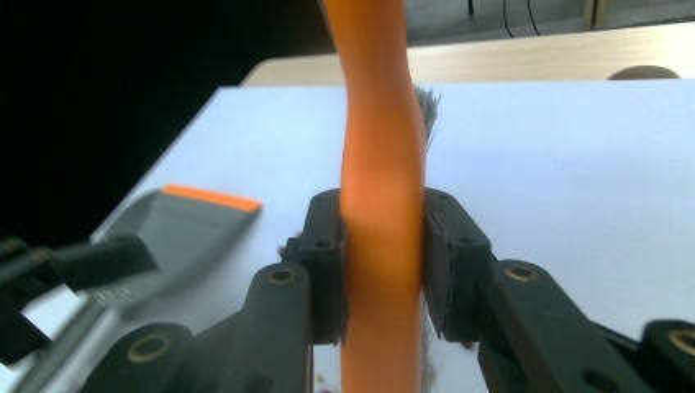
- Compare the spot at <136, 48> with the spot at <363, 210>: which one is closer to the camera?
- the spot at <363, 210>
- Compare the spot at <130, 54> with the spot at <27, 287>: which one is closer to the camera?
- the spot at <27, 287>
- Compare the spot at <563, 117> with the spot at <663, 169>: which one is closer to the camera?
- the spot at <663, 169>
